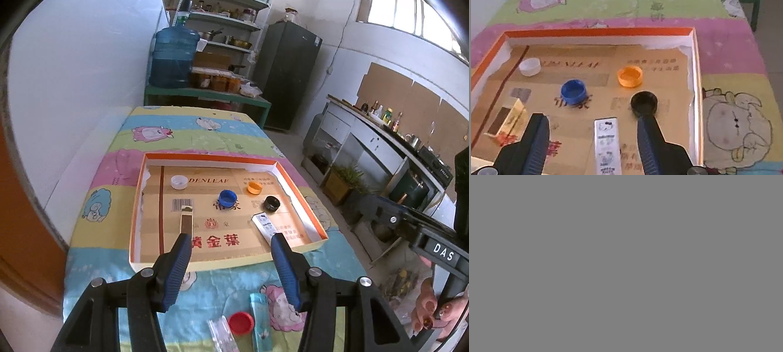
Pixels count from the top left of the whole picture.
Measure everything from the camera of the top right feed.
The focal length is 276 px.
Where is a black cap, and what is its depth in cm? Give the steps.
Position in the image: (645, 102)
Edges: (631, 105), (657, 102)
Span in pixels = sqrt((657 - 631)^2 + (105 - 102)^2) = 26 px
Real span: about 3.0 cm
Depth = focal length * real span / span in pixels = 276 * 3.0 / 26 = 31.8 cm
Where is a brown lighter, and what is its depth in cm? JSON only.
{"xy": [509, 121], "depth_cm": 30.9}
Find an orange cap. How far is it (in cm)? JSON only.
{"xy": [630, 77], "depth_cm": 34.1}
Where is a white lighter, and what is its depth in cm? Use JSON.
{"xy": [608, 150], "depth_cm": 26.1}
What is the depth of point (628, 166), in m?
0.255
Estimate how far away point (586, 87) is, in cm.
34.6
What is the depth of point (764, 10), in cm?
128.7
